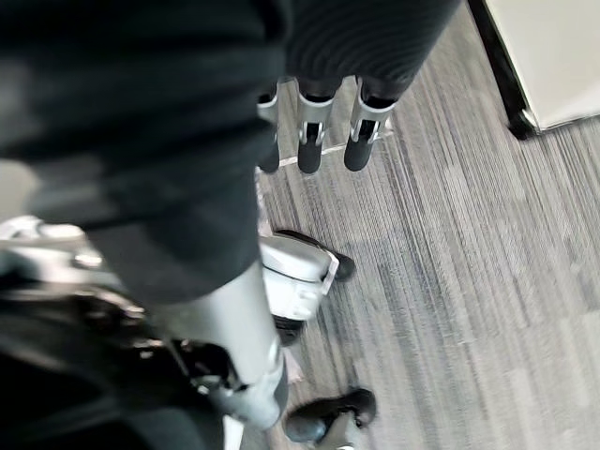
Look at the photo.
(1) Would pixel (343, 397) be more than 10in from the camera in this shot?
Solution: Yes
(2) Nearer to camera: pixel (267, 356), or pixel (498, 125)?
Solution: Pixel (267, 356)
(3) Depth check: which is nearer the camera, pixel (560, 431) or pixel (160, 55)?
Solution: Pixel (160, 55)
